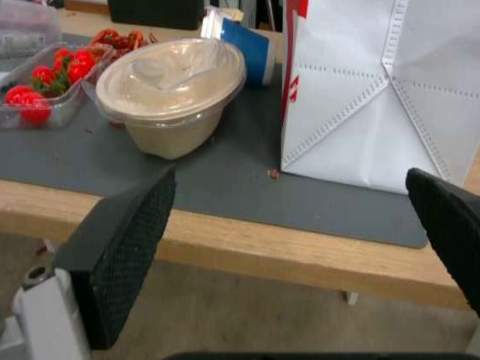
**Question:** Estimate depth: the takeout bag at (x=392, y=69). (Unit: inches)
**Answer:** Around 11.2 inches

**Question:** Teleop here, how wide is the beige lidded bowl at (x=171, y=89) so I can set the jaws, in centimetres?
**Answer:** Around 16.9 centimetres

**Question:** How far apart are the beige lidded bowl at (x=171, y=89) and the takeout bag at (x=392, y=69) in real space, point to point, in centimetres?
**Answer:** Around 23.2 centimetres

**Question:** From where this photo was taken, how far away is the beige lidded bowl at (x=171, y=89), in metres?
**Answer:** Around 0.297 metres

